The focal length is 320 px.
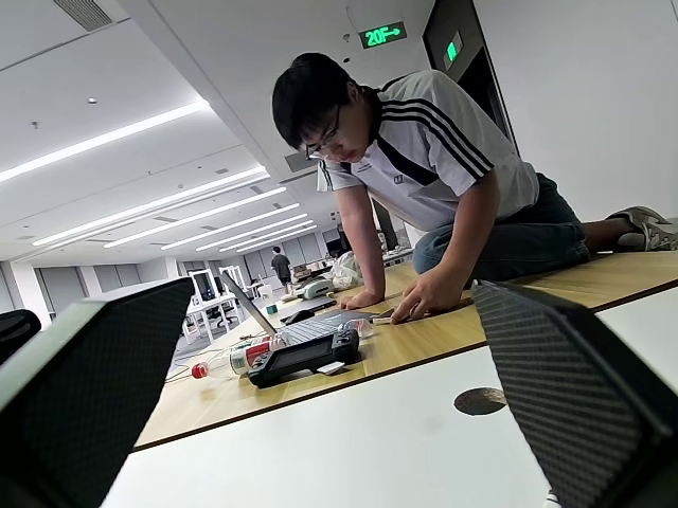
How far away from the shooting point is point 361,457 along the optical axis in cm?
28.3

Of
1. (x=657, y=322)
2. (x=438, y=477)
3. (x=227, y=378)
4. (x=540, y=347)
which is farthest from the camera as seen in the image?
(x=227, y=378)

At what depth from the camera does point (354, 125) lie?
0.778 metres

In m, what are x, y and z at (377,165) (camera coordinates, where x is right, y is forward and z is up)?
(0.105, 0.912, 0.302)

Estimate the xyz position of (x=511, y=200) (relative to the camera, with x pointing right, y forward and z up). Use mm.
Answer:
(450, 847, 187)

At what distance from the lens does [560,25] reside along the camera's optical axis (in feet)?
4.495

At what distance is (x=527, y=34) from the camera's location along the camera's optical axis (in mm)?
1575

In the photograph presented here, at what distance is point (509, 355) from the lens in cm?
7.4

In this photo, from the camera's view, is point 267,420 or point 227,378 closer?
point 267,420

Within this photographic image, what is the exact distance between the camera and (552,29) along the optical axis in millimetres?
1418

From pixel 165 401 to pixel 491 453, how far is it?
0.615 m

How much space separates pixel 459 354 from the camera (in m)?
0.427

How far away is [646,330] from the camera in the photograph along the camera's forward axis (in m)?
0.337

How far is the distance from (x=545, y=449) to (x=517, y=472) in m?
0.198

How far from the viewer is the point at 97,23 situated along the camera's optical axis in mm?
1863

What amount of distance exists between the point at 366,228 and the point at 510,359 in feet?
3.098

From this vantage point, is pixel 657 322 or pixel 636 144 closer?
pixel 657 322

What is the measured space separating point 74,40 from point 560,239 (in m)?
2.748

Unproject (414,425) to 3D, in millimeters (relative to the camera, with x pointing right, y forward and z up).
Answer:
(70, 303, -146)

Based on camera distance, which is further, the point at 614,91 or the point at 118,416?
the point at 614,91

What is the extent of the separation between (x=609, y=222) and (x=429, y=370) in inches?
25.27

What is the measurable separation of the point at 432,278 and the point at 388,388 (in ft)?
1.108

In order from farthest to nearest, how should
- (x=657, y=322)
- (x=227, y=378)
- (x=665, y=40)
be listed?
(x=665, y=40), (x=227, y=378), (x=657, y=322)
